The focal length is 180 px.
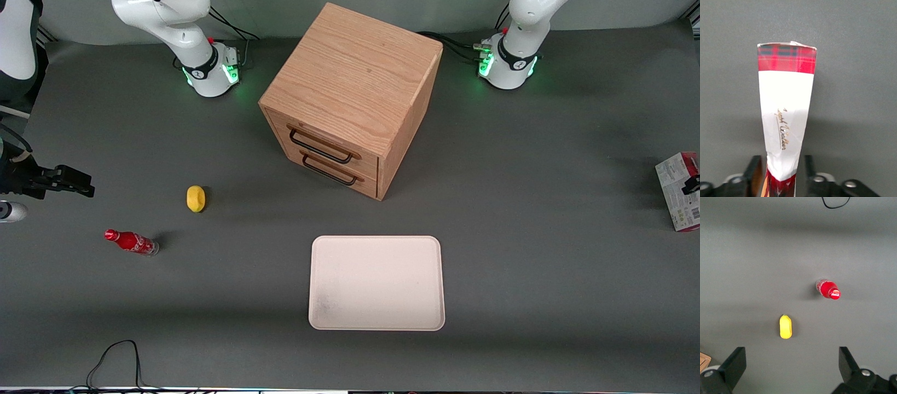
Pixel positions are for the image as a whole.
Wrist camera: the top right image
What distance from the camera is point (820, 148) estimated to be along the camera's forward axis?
0.235 meters

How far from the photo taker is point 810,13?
220 mm

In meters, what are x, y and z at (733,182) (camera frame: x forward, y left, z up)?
(0.111, 0.041, -0.053)

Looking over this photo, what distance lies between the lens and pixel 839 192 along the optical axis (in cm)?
10.8

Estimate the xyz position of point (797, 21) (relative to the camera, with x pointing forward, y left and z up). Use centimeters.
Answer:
(22.1, 0.1, 9.2)

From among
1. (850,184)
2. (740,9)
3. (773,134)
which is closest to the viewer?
(850,184)

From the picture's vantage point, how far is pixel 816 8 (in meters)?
0.220

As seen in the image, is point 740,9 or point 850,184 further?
point 740,9

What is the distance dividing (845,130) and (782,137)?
12.7 cm

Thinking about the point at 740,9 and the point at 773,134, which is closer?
the point at 773,134

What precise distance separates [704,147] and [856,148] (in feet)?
0.659

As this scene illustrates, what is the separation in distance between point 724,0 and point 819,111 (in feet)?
0.581

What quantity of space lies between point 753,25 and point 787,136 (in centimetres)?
15.7

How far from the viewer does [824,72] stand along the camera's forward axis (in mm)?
226

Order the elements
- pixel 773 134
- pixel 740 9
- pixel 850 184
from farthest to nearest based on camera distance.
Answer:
pixel 740 9
pixel 773 134
pixel 850 184

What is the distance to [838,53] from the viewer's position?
0.224 metres

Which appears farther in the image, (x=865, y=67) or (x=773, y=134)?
(x=865, y=67)

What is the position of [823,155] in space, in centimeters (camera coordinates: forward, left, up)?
(23.6, -3.2, -7.4)

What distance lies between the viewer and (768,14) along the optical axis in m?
0.221

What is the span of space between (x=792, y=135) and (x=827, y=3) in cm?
16.9

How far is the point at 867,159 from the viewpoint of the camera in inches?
9.24

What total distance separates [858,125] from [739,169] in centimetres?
16.7

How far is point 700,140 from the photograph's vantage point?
0.237m
